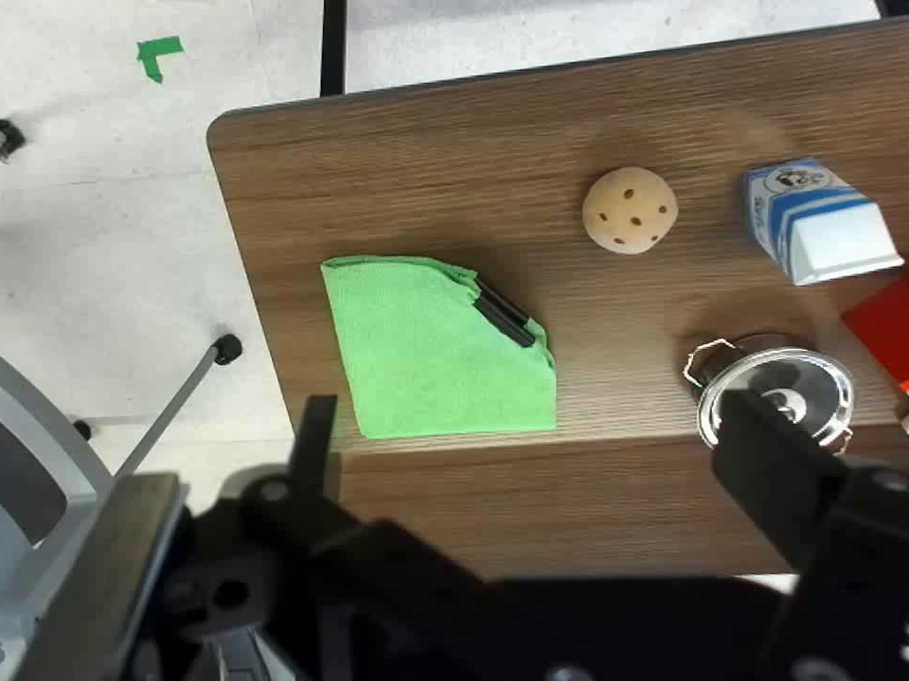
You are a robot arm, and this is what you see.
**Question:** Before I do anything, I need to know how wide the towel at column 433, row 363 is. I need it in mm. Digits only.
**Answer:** 147

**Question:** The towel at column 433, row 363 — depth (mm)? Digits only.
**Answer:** 503

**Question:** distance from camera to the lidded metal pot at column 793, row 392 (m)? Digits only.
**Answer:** 0.470

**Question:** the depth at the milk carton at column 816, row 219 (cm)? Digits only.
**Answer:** 34.3

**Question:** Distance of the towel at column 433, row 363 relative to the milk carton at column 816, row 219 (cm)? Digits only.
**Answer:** 25.6

